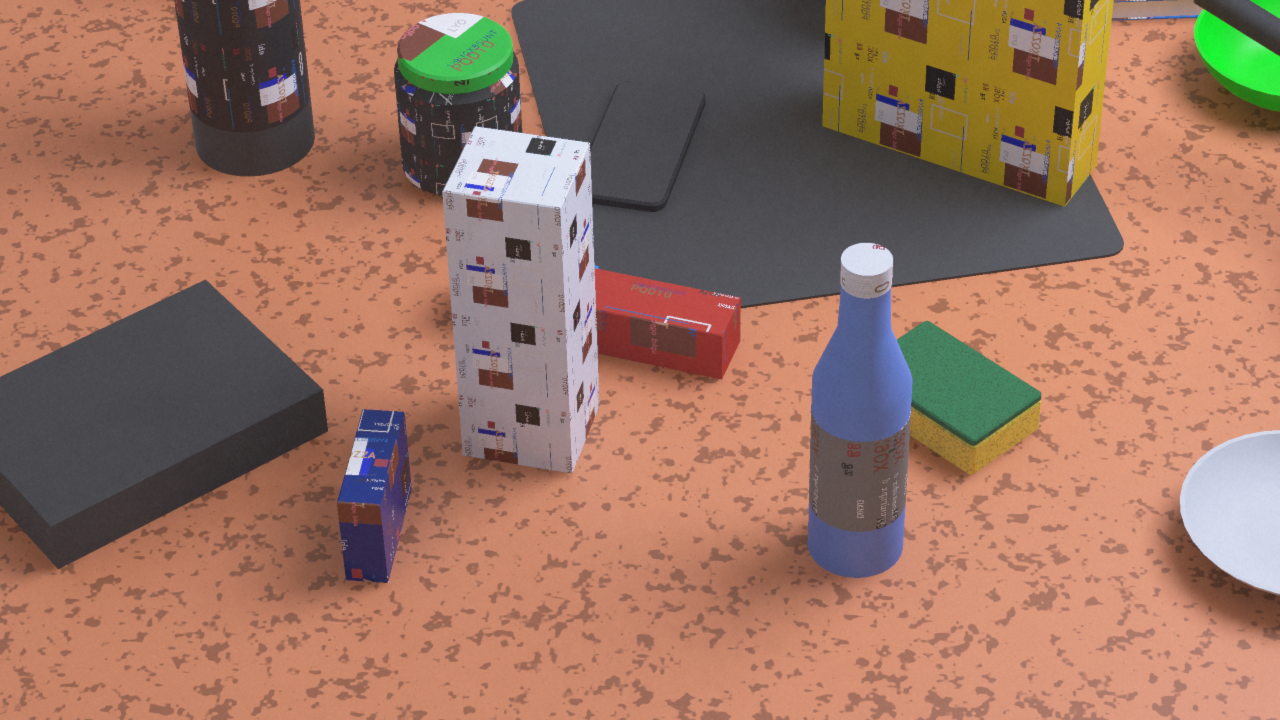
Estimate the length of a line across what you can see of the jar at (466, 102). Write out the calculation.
True size ≈ 8.7 cm
Endpoints: (397, 109), (520, 98)
Size in the image = √((520 - 397)² + (109 - 98)²) = 123 px
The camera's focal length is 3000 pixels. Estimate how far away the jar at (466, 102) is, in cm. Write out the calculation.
Depth = focal length · true size / size in the image = 3000 · 8.7 / 123 = 212.2 cm
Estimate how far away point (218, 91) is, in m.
2.135
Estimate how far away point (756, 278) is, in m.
2.081
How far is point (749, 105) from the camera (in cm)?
223.3
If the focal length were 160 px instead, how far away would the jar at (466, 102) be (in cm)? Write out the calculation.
Depth = focal length · true size / size in the image = 160 · 8.7 / 123 = 11.3 cm
